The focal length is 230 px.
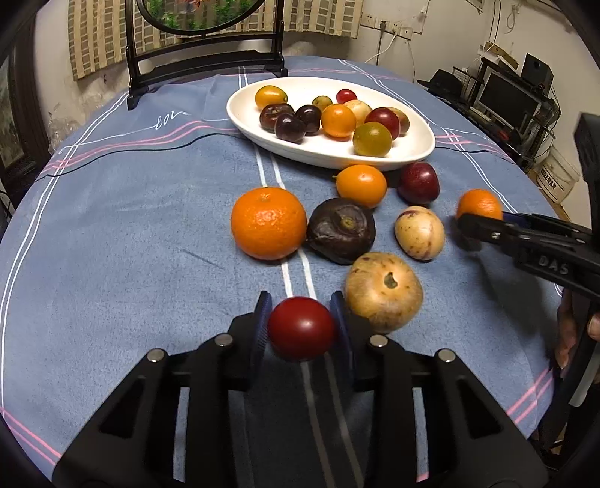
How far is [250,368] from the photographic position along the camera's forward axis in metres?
0.067

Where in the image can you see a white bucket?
(558, 176)

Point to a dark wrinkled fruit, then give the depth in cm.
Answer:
(341,230), 13.9 cm

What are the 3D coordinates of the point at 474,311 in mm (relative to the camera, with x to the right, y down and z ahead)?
(130, 54, 129)

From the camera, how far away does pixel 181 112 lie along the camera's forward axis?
0.249 meters

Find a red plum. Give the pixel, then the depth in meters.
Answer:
(418,183), 0.173 meters

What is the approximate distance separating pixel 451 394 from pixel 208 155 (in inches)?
9.86

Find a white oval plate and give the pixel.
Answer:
(412, 149)

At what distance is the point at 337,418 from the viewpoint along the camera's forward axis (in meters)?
0.090

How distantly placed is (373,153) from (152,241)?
0.667 feet

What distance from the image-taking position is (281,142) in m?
0.173

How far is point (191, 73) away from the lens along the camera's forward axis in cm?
38.0

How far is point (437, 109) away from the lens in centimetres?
38.7

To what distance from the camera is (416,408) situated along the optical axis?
3.45 inches

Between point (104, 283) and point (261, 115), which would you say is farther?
point (261, 115)

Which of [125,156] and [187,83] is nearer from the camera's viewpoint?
[125,156]

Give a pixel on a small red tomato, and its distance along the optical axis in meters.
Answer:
(300, 329), 0.096 meters

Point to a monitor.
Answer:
[506,98]

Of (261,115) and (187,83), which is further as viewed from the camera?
(187,83)

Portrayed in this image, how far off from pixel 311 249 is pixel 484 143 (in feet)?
1.455

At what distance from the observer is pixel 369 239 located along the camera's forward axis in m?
0.143

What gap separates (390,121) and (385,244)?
15.0 cm

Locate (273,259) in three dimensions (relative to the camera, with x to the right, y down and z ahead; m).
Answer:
(-0.016, 0.014, 0.145)
